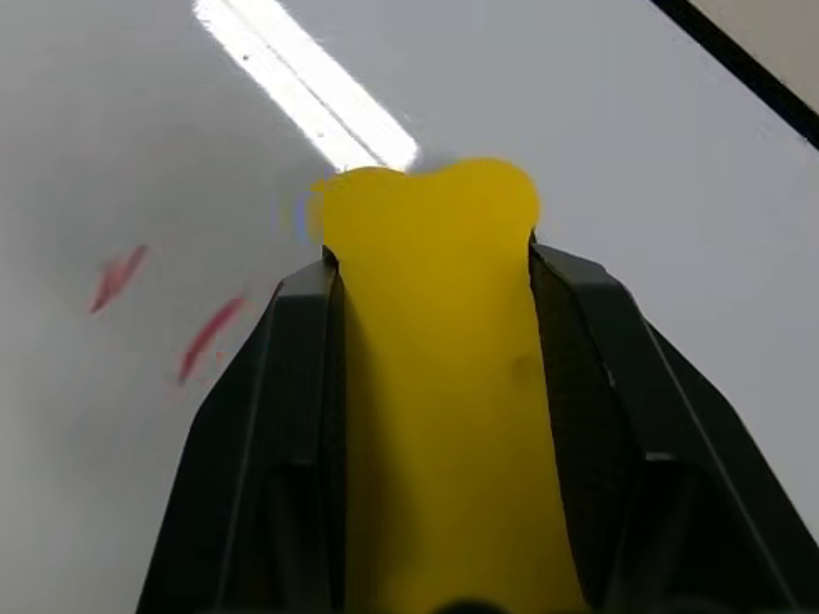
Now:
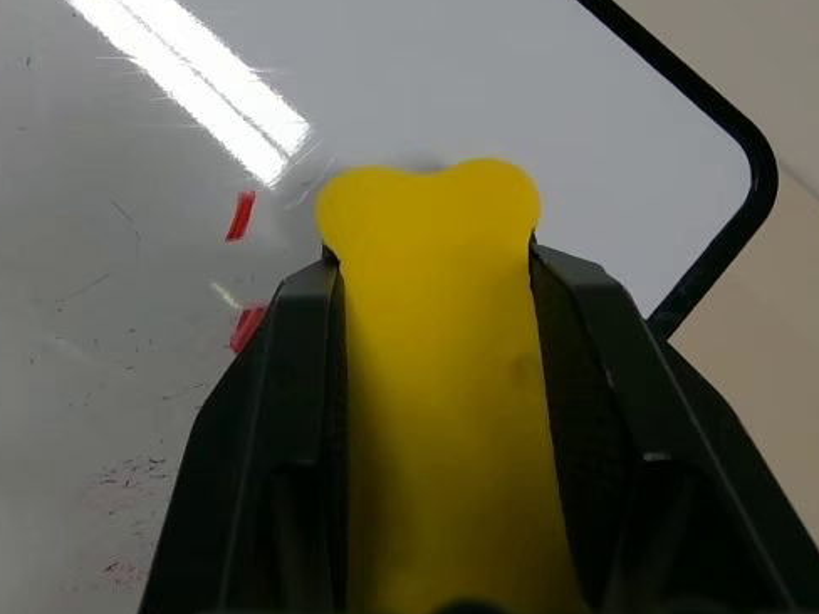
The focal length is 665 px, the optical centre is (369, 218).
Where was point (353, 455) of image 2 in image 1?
on the gripper
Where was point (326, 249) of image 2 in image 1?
on the gripper
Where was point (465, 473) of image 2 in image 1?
moved
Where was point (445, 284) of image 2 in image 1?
moved
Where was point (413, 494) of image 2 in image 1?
moved
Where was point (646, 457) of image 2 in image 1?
on the gripper
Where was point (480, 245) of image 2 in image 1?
moved
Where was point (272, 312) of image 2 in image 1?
on the gripper
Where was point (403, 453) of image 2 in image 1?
moved
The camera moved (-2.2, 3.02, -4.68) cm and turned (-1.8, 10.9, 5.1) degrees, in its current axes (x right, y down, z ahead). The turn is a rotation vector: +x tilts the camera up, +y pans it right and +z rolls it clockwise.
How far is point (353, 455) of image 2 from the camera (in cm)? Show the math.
Same point in image 1: it moves with the camera, so can't triangulate
Depth ≈ 8.3 cm
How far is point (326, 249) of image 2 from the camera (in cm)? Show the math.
Same point in image 1: it moves with the camera, so can't triangulate
Depth ≈ 9.7 cm
